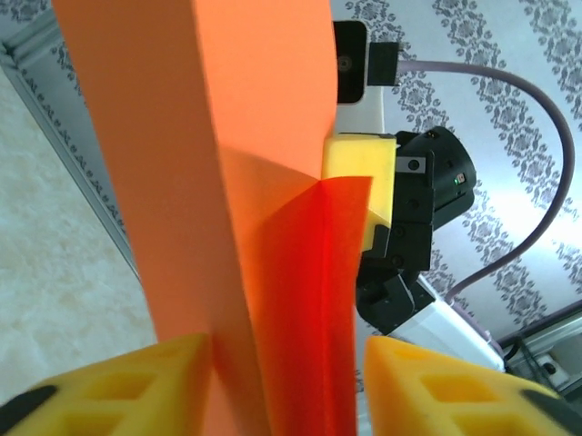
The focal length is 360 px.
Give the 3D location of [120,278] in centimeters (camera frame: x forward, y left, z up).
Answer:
(59.3, 27.4, -9.5)

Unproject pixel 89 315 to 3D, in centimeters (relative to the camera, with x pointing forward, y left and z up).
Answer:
(48.7, 26.8, -13.0)

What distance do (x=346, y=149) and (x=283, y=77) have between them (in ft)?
0.108

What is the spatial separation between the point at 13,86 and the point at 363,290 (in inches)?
26.68

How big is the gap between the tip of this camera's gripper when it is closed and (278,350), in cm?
0.9

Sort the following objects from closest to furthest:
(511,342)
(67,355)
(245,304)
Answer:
(245,304), (67,355), (511,342)

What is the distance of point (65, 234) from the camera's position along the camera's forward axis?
0.528 m

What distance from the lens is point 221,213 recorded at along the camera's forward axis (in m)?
0.076

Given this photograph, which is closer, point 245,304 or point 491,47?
point 245,304

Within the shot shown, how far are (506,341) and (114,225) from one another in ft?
2.824

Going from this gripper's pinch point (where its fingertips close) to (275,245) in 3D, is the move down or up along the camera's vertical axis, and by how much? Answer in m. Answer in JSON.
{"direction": "up", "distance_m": 0.028}

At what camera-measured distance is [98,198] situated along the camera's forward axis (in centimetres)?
67.8

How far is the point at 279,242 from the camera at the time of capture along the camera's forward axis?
3.51 inches

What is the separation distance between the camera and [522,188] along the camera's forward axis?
705 millimetres

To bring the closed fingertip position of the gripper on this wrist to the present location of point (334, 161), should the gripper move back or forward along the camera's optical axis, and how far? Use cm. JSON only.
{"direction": "forward", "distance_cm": 2.1}

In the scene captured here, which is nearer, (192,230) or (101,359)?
(192,230)

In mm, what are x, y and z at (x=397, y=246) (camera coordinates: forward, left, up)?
(177, -56, -13)

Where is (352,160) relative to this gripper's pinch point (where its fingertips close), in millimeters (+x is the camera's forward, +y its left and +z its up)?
(24, -21, 54)

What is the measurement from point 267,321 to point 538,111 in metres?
0.801

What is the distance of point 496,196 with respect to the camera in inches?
27.83

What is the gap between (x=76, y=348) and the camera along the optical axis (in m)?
0.441

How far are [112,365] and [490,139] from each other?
0.772 m

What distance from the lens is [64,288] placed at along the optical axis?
0.472 metres

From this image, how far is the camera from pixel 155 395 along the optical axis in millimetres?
61

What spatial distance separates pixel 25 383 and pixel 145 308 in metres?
0.249

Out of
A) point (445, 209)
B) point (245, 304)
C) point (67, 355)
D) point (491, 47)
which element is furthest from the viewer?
point (491, 47)

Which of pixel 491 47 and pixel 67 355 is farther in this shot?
pixel 491 47
